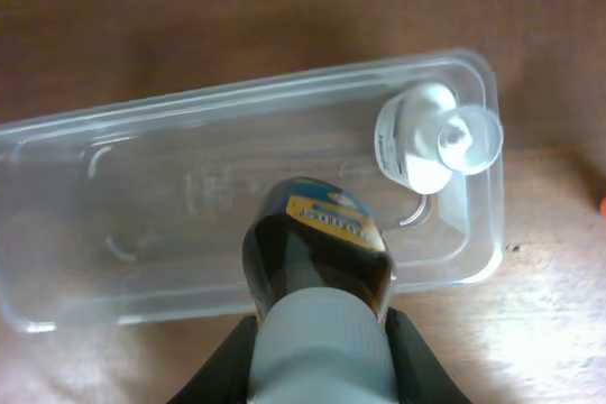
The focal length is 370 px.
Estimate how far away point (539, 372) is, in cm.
32.8
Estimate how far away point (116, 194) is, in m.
0.323
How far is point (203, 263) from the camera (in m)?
0.329
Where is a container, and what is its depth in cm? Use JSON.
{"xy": [112, 191], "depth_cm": 32.3}
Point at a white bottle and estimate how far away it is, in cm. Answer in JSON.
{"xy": [439, 138], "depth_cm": 16.6}
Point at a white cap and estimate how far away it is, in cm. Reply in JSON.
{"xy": [322, 363], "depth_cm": 7.0}
